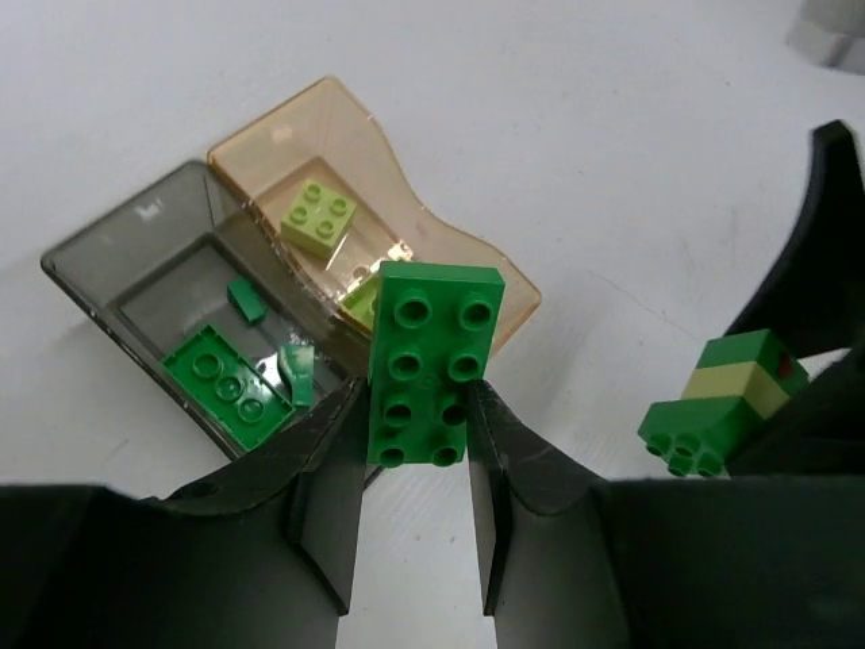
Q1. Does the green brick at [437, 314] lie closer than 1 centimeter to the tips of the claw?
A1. no

